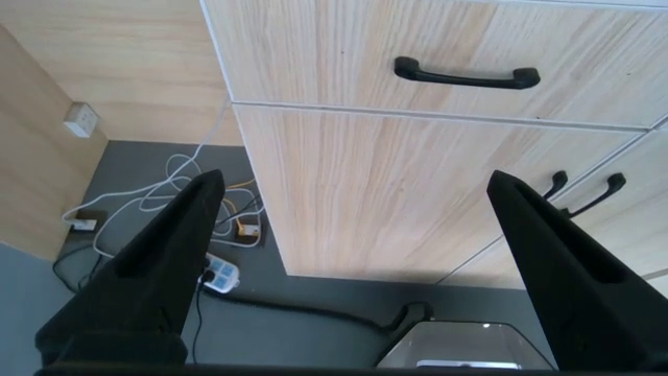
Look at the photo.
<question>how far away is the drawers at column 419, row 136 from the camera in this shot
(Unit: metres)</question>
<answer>Around 0.409 m</answer>
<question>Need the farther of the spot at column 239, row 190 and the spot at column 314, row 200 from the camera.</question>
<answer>The spot at column 239, row 190</answer>
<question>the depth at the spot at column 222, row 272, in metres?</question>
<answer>Around 1.006 m</answer>
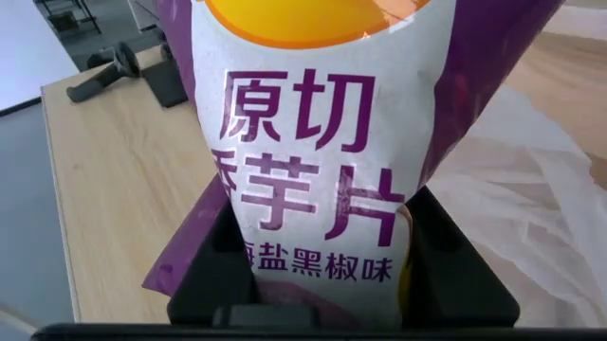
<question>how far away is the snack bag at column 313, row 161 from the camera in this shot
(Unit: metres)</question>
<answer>Around 0.066 m</answer>
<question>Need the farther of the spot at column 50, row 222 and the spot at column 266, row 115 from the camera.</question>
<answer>The spot at column 50, row 222</answer>
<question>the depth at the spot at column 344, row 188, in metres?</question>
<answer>Around 0.066 m</answer>
